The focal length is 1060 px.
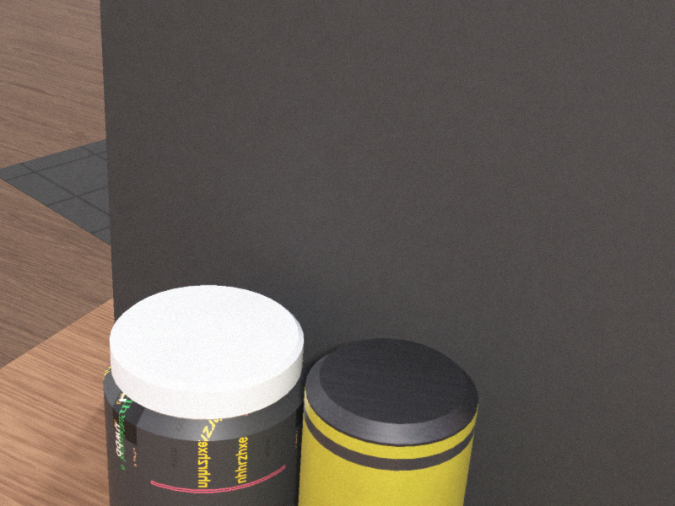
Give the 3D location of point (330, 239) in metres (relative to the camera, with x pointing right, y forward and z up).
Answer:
(-0.003, 0.403, 0.005)

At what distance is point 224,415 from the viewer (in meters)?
0.360

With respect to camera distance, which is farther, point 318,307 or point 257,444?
point 318,307

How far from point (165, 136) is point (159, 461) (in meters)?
0.145

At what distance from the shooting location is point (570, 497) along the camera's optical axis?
369 millimetres

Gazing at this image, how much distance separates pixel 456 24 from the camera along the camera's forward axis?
1.097 feet

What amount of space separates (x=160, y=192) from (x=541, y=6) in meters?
0.206

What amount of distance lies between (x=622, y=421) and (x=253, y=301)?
0.466 ft

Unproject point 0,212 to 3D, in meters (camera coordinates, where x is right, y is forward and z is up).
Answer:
(-0.692, 2.178, 0.082)

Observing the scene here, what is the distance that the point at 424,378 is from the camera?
0.324m

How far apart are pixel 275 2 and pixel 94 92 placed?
2.548 metres

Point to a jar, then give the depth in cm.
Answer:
[205, 401], 35.5 cm

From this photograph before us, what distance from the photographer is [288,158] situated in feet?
1.321

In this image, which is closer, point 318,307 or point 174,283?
point 318,307

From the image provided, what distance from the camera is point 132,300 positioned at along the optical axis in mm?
502

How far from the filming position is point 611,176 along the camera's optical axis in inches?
12.50

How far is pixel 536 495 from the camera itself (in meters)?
0.379

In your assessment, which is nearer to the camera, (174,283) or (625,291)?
(625,291)
